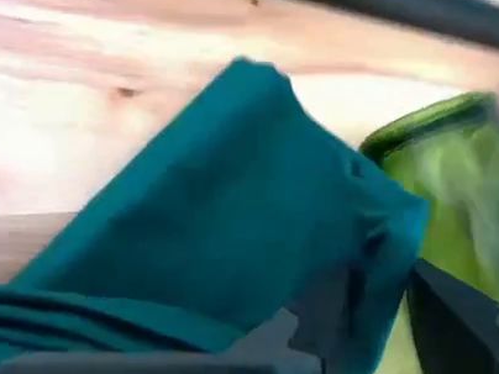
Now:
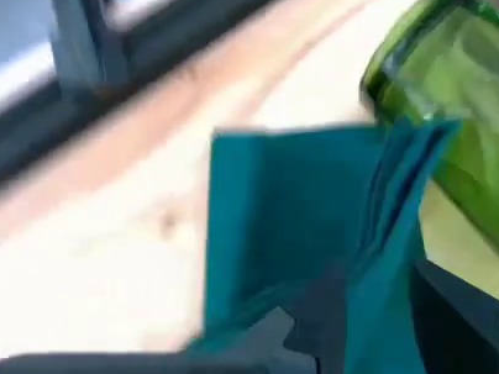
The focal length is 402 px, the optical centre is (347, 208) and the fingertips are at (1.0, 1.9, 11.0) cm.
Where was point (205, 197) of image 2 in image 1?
[185, 100]
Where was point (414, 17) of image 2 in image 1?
[451, 106]
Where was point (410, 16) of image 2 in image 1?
[448, 104]
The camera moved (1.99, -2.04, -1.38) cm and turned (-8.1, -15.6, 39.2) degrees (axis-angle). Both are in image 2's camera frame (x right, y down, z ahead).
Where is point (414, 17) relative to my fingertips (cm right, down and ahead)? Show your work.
In image 1: (451, 106)
Lens distortion: small
Without the rotation = (451, 106) rotated by (8.1, 15.6, -39.2) degrees = (454, -55)
Shift in y = -55 - 17 = -72 px
Pixels from centre = -55 - 208 = -263 px
Depth = (focal length * move down - pixels from centre * move ahead) / shift = (402 * (-2.04) - (-263) * (-1.38)) / (-72) = (-820.08 - 362.94) / (-72) = -1183.02 / (-72) = 16.4 cm
Right of the camera = (x - centre x) * depth / focal length = (414 - 347) * 16.4 / 402 = 2.7 cm
Down from the camera = (y - centre y) * depth / focal length = (17 - 208) * 16.4 / 402 = -7.8 cm
Offset = (right, down, depth) - fingertips = (2.7, -7.8, 16.4) - (1.0, 1.9, 11.0) = (1.7, -9.7, 5.4) cm
Between the fingers? no
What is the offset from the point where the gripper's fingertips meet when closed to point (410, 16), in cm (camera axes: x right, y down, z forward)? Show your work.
In image 1: (448, 104)
Lens distortion: small
Without the rotation = (448, 104) rotated by (8.1, 15.6, -39.2) degrees = (449, -54)
Shift in y = -54 - 16 = -70 px
Pixels from centre = -54 - 208 = -262 px
Depth = (focal length * move down - pixels from centre * move ahead) / shift = (402 * (-2.04) - (-262) * (-1.38)) / (-70) = (-820.08 - 361.56) / (-70) = -1181.64 / (-70) = 16.9 cm
Right of the camera = (x - centre x) * depth / focal length = (410 - 347) * 16.9 / 402 = 2.6 cm
Down from the camera = (y - centre y) * depth / focal length = (16 - 208) * 16.9 / 402 = -8.1 cm
Offset = (right, down, depth) - fingertips = (2.6, -8.1, 16.9) - (1.0, 1.9, 11.0) = (1.6, -10.0, 5.9) cm
Between the fingers? no
